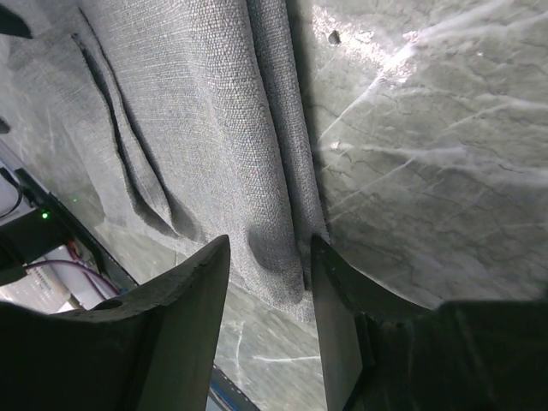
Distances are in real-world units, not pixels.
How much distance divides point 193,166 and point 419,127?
118 mm

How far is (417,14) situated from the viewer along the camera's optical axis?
0.278ft

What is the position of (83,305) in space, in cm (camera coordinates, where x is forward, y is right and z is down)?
(92.2, -54.5, 28.1)

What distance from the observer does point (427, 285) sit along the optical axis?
12.7 cm

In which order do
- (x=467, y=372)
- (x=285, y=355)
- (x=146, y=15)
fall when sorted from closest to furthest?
(x=467, y=372)
(x=146, y=15)
(x=285, y=355)

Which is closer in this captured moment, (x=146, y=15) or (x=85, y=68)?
(x=146, y=15)

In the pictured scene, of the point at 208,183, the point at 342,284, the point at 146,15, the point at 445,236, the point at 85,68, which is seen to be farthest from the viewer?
the point at 85,68

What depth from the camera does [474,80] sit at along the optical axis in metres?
0.08

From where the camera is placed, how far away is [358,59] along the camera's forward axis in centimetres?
10.0

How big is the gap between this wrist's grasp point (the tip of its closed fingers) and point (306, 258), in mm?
19

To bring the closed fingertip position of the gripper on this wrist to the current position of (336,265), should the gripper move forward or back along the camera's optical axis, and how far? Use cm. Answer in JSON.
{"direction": "back", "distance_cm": 4.2}

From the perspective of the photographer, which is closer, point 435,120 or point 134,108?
point 435,120

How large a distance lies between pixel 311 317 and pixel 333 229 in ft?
0.22

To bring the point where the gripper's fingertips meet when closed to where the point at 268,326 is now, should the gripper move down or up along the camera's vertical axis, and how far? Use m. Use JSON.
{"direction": "down", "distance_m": 0.067}

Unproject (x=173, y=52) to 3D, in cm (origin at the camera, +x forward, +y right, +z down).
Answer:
(14.3, -4.6, -6.5)

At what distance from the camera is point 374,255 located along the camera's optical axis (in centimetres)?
13.6

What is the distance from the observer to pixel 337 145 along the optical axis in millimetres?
120

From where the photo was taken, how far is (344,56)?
10.2cm

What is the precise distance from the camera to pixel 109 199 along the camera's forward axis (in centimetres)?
28.0

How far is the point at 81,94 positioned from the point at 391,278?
0.21 metres

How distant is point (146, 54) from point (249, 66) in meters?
0.07

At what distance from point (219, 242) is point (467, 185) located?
0.09 metres

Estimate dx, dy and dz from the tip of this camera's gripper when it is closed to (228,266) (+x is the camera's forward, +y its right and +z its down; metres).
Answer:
(-0.004, -0.017, 0.009)

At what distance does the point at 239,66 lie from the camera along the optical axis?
110mm

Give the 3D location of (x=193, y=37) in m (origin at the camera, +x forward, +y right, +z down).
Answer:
(0.111, -0.029, -0.055)

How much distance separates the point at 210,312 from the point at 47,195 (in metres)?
0.47
